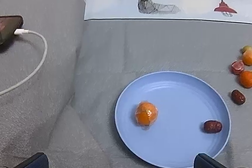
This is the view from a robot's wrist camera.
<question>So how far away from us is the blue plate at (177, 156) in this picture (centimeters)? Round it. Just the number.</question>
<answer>34</answer>
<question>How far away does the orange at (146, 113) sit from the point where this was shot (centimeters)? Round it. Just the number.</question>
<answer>36</answer>
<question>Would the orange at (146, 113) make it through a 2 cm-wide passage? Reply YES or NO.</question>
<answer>NO</answer>
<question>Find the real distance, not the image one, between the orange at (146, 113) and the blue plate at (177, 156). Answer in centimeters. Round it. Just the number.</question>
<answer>9</answer>
